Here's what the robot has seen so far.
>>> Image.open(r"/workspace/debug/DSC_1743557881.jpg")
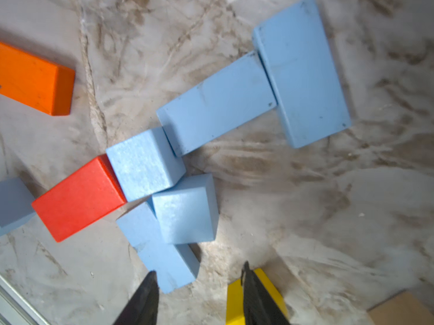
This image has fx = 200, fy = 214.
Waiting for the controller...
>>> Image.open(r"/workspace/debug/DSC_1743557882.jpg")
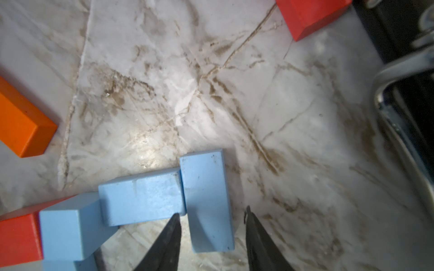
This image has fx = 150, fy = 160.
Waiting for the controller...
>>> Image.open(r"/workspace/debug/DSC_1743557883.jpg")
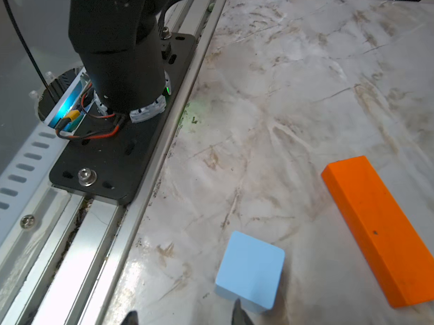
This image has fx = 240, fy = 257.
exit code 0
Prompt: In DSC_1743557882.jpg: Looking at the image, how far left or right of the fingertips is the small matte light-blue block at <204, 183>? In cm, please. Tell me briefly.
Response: About 0.7 centimetres left, I think.

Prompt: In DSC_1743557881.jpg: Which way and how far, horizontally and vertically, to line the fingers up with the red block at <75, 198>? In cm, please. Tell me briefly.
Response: 7.4 centimetres left and 2.2 centimetres up, then it's aligned.

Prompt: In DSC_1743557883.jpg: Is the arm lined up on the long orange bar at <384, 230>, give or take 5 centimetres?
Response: no

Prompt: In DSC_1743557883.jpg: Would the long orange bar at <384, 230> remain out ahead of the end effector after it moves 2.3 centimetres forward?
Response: yes

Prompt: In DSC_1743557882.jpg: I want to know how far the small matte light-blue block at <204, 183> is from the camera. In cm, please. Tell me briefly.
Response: The depth is 9.8 centimetres.

